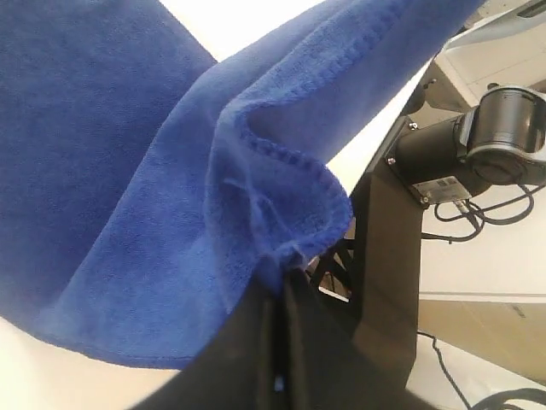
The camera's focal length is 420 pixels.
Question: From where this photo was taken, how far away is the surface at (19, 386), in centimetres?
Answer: 29 centimetres

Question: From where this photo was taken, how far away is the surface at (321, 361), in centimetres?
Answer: 7 centimetres

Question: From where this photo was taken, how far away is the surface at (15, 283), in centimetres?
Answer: 30 centimetres

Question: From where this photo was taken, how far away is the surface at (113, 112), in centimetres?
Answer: 35 centimetres

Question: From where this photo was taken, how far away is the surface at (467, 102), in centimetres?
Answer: 128 centimetres

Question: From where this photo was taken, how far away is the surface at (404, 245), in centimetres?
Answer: 52 centimetres

